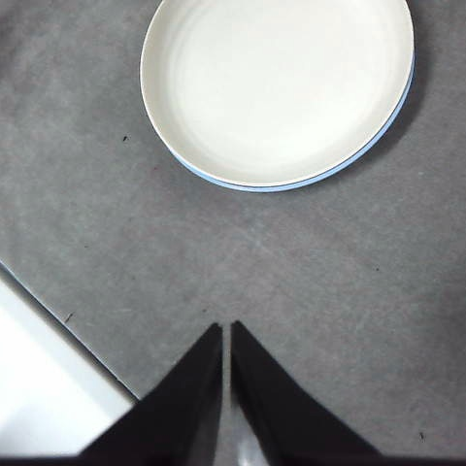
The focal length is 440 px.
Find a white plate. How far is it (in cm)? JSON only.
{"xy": [280, 87], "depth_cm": 34.7}
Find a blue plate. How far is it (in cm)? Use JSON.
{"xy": [294, 185], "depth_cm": 31.2}
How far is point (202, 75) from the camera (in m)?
0.37
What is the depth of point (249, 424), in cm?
9.0
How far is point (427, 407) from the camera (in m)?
0.27
